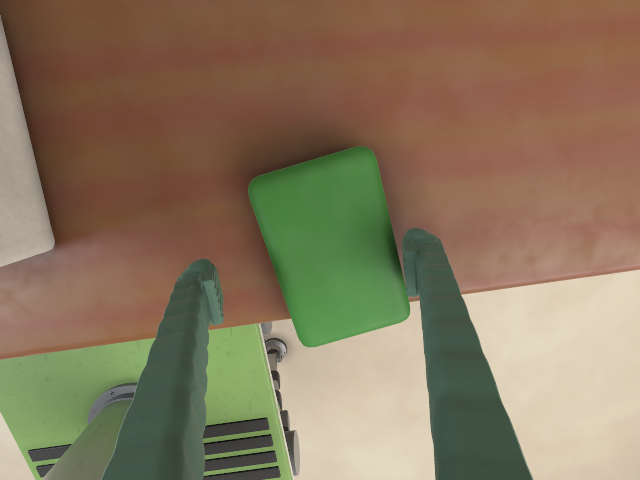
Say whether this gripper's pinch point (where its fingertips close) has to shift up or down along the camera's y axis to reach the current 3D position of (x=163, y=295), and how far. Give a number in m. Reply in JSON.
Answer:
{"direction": "down", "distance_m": 0.029}

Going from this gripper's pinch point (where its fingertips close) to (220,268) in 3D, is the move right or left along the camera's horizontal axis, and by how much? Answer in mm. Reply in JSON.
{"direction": "left", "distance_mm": 82}

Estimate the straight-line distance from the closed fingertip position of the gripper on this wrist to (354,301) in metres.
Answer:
0.044

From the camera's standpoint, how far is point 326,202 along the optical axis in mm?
215

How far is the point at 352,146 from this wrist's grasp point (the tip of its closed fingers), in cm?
10.4

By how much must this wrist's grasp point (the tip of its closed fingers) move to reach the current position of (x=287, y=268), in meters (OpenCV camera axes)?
(-0.018, 0.000, -0.007)

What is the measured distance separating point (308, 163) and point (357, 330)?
139 millimetres

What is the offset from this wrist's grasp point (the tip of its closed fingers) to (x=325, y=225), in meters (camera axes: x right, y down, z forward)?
(0.011, -0.033, -0.013)

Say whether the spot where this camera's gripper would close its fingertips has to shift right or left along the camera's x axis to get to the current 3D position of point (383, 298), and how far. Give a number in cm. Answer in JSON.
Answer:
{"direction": "right", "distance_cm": 5.8}

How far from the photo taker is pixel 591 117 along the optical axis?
239 mm

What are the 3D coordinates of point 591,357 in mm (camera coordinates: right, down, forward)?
(1082, 468, 1178)

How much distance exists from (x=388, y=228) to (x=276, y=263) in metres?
0.090

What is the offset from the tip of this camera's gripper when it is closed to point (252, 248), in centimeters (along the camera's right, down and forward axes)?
(-5.3, -1.4, 2.8)

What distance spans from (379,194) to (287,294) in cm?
10.5

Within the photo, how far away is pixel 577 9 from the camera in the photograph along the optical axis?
21.9 cm

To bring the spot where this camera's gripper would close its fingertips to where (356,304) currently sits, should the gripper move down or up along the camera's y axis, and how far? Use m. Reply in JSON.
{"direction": "down", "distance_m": 0.030}

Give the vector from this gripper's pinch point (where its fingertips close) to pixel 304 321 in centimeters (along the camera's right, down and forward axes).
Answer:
(-0.6, 4.4, 0.5)

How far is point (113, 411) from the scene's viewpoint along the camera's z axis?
0.510 metres

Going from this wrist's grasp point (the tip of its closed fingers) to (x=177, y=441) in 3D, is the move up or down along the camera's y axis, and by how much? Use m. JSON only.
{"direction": "down", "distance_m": 0.032}

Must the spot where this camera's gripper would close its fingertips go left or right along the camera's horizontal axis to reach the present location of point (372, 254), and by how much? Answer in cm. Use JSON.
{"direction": "right", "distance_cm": 4.7}
